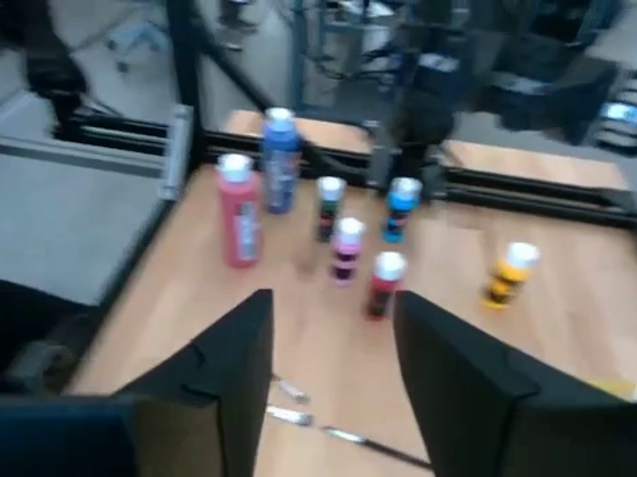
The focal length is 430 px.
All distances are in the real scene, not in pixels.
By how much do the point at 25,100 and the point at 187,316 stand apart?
2.518 m

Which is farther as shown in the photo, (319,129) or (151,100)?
(151,100)

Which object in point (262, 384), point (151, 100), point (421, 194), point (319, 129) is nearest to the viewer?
point (262, 384)

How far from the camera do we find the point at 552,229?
2.284ft

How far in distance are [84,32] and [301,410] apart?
3492 mm

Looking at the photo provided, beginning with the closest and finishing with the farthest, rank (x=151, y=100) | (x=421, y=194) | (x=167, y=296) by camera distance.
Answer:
(x=167, y=296) → (x=421, y=194) → (x=151, y=100)

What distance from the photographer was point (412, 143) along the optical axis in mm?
661

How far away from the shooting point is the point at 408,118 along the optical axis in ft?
2.088

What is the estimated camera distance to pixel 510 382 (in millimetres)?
64

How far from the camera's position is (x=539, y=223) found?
2.309ft

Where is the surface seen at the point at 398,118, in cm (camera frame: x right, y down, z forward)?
(12.0, -18.1, 65.4)

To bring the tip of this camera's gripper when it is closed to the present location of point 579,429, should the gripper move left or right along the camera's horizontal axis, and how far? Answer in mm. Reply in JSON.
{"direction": "right", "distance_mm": 24}

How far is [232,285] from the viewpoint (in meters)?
0.567

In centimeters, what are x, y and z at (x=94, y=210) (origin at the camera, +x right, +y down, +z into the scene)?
(-94.5, -12.0, 176.9)

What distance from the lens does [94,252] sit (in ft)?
5.274

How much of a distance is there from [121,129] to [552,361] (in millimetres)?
769

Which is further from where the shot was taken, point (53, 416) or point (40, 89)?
point (40, 89)

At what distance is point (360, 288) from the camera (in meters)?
0.582

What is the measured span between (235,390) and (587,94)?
1.080 feet

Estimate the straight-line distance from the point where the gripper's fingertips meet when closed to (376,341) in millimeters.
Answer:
435

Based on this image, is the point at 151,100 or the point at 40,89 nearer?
the point at 40,89

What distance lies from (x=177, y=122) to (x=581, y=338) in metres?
0.646

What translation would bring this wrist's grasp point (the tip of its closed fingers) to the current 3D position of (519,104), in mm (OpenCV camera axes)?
(153, -124, 236)

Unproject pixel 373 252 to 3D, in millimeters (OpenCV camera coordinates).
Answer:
(79, 20, 630)

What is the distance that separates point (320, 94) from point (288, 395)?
2.240 metres

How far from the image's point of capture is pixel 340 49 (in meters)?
2.928

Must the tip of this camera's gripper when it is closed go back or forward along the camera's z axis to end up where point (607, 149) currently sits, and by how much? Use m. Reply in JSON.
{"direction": "forward", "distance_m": 0.214}
